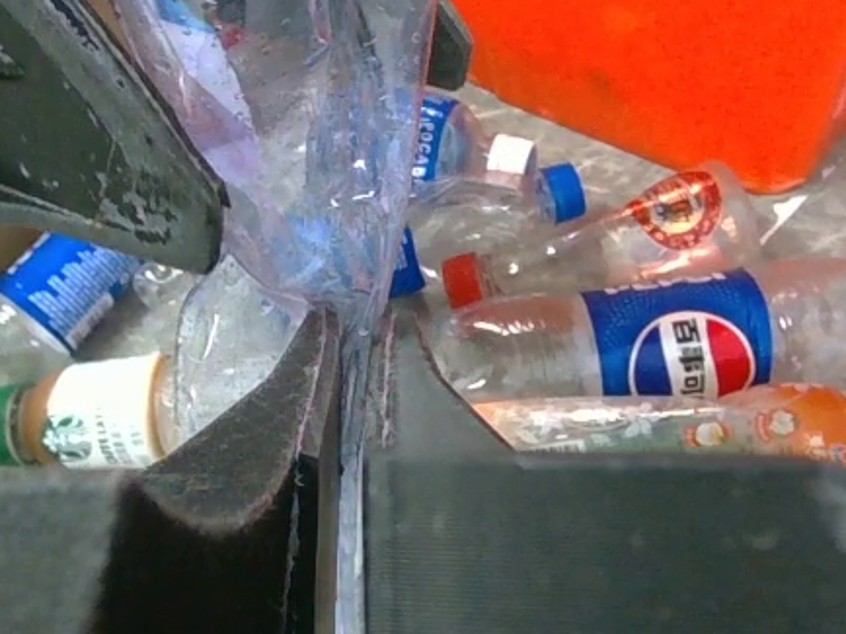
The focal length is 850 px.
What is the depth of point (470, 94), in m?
0.562
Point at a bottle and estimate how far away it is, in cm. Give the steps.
Location: (681, 233)
Edge pixels: (453, 304), (751, 205)
Size in the image = √((751 − 453)² + (304 − 205)²) = 314 px
Actual size ≈ 14.6 cm
Depth = focal length × actual size ÷ size in the image = 850 × 14.6 ÷ 314 = 39.5 cm
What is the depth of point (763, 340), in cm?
35.1
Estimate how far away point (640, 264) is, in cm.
39.3
